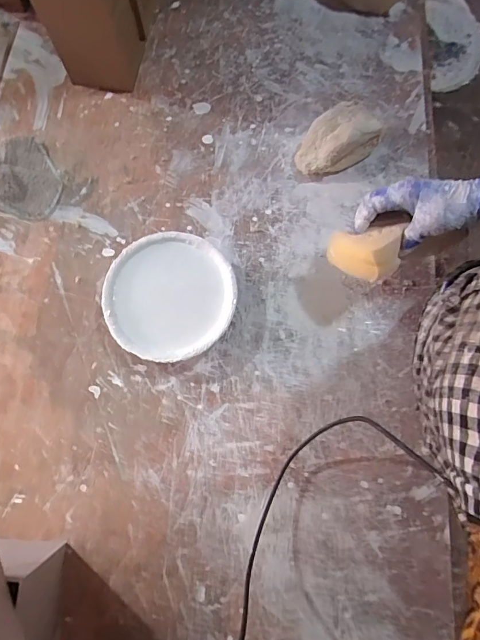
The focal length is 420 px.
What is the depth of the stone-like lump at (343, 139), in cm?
63.7
